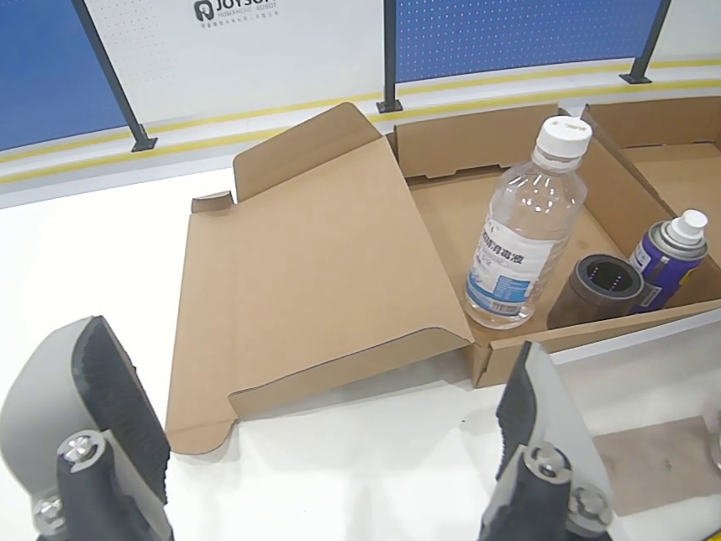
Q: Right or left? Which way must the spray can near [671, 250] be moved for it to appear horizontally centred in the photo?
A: left
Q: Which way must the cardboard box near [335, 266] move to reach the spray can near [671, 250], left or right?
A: right
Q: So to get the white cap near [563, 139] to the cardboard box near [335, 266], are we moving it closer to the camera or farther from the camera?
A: farther
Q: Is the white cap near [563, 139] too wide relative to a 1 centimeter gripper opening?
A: yes
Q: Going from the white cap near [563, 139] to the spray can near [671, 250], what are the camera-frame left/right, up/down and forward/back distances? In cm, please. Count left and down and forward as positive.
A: -11.4, 5.9, 4.7
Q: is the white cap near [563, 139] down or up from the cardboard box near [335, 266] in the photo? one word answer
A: up
